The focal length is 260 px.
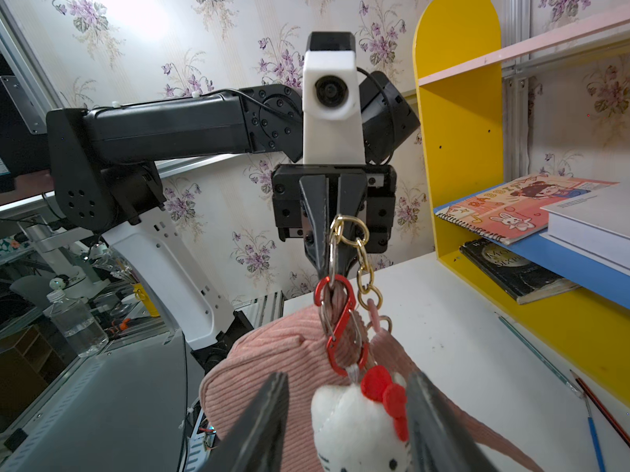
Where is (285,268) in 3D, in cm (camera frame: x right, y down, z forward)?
(-7.9, 8.5, 77.4)

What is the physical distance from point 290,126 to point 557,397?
464 millimetres

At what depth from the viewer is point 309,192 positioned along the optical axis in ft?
0.616

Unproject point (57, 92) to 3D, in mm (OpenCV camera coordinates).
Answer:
(-536, -281, 613)

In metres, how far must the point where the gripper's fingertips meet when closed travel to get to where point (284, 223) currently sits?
0.151

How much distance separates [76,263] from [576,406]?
1541 millimetres

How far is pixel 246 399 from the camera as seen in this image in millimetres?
157

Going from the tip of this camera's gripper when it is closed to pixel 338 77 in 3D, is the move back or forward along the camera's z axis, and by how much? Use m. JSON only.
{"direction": "forward", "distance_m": 0.061}

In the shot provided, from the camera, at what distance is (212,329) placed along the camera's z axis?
15.90 inches

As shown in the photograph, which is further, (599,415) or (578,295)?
(578,295)

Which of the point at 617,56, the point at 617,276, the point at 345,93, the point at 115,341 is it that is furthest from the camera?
the point at 115,341

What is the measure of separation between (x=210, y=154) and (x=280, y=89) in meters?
0.103

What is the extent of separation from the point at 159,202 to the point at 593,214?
594 mm

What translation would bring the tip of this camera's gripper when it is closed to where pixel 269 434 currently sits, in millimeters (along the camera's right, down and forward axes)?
(-23, 4, -16)

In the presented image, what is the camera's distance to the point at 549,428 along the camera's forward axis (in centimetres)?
29.9

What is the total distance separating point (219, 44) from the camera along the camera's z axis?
58.9 centimetres

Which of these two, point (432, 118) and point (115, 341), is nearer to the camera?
point (432, 118)

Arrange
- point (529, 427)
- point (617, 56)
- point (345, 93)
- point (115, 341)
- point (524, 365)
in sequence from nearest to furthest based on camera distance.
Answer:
point (345, 93) < point (529, 427) < point (524, 365) < point (617, 56) < point (115, 341)

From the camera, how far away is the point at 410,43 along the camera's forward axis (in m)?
0.595

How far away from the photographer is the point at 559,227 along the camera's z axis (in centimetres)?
36.1

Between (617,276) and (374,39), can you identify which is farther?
(374,39)

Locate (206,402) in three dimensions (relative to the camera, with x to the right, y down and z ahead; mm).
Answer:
(-64, 94, 168)

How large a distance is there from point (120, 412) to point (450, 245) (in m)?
0.811

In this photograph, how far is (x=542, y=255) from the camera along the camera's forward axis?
0.356 metres

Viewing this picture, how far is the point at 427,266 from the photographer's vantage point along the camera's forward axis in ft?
2.194

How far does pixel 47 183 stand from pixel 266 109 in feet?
0.867

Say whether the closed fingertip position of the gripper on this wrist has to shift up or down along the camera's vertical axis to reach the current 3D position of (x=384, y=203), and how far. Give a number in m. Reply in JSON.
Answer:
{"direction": "up", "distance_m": 0.076}
